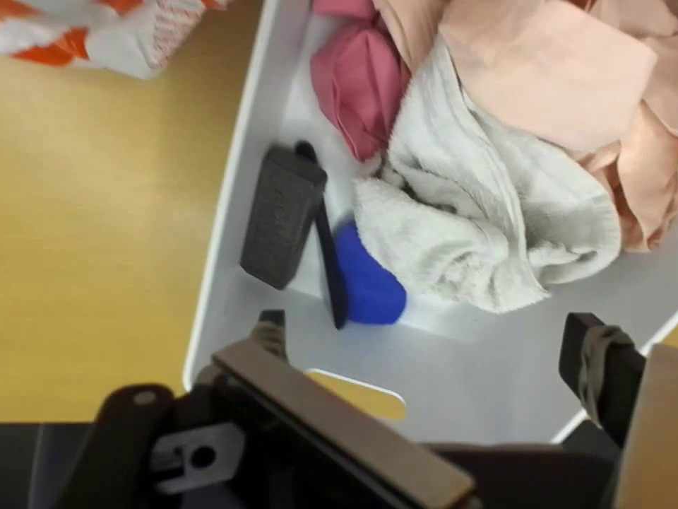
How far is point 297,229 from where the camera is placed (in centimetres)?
45.1

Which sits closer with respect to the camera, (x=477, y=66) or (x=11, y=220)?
(x=477, y=66)

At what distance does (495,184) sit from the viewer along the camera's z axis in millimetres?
355

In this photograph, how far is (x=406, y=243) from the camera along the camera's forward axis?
15.73 inches

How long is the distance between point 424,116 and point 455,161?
4.0 cm

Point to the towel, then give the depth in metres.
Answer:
(489, 212), 0.377 metres

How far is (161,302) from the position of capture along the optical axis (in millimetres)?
578

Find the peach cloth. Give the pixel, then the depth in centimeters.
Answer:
(551,78), 29.4 centimeters

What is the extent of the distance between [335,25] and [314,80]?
0.046 m

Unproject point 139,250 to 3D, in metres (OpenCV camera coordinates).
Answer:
(-0.209, -0.004, 0.539)

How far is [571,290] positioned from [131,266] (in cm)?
43.6

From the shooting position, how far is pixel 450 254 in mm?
393

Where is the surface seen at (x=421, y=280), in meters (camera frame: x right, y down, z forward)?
(0.067, 0.021, 0.422)

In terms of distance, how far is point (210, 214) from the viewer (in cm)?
50.5

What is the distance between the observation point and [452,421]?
1.642ft

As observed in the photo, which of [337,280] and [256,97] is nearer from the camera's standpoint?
[256,97]

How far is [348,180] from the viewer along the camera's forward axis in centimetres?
45.6

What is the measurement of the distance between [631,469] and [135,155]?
47.4 centimetres

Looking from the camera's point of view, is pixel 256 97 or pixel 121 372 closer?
pixel 256 97
